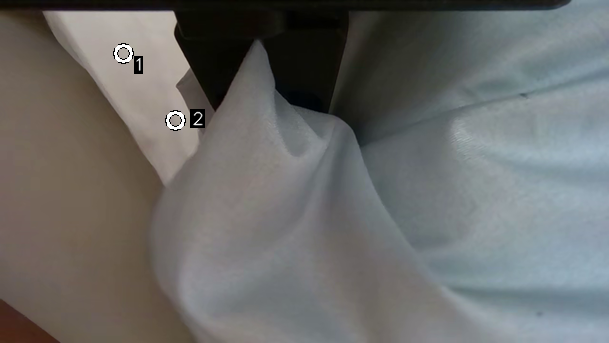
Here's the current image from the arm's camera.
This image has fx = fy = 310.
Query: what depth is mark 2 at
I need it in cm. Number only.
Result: 33.1
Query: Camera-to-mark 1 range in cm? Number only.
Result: 30.6
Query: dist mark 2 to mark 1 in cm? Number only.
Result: 8.1
